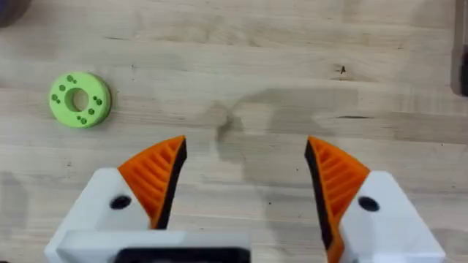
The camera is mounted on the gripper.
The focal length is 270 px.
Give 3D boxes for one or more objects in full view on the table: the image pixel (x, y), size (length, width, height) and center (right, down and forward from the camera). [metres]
- green ring: [61, 105], [0.094, 0.086, 0.018], [-0.242, -0.050, 0.428] m

